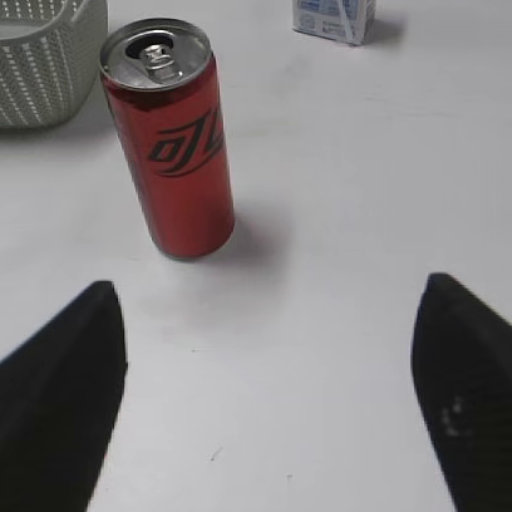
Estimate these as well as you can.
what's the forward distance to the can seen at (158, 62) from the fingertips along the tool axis Roughly 189 millimetres.
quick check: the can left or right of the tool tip Left.
